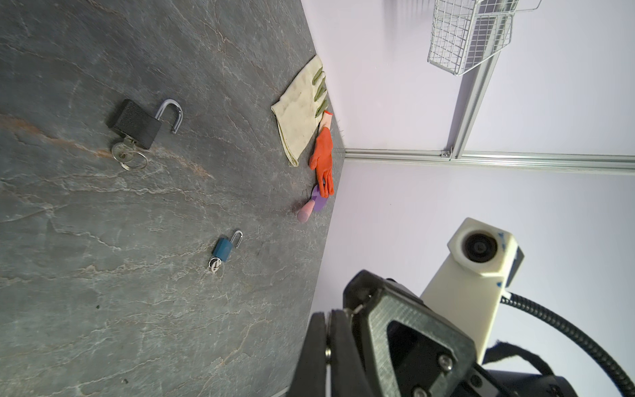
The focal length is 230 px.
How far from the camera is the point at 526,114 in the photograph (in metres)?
0.597

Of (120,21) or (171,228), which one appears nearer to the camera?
(120,21)

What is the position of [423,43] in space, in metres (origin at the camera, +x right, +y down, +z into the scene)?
(0.248, -0.337, 0.519)

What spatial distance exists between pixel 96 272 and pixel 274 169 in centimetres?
28.3

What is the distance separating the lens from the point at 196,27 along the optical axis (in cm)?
26.0

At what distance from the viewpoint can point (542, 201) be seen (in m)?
0.674

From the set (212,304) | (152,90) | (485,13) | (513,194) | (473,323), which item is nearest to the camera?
(473,323)

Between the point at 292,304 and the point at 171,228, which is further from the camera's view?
the point at 292,304

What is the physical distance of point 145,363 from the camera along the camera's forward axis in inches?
9.60

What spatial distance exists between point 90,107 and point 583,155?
1098 mm

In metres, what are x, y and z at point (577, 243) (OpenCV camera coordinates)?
(0.723, 0.116, 0.610)

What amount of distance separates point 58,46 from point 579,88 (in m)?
0.870

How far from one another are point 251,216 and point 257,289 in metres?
0.131

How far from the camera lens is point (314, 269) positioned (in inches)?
26.90

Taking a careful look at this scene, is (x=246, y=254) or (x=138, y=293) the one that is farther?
(x=246, y=254)

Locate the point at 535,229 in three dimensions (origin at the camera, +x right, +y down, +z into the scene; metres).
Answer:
(0.643, 0.085, 0.651)

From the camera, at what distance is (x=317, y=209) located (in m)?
0.632

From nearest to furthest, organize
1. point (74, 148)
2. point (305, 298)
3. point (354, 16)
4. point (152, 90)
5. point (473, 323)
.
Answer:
point (473, 323) → point (74, 148) → point (152, 90) → point (354, 16) → point (305, 298)

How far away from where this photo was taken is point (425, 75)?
58.0 cm

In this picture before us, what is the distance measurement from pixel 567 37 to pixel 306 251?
697mm

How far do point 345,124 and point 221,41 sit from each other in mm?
566

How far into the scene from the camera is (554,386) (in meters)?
0.161

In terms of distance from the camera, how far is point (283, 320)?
0.525 meters
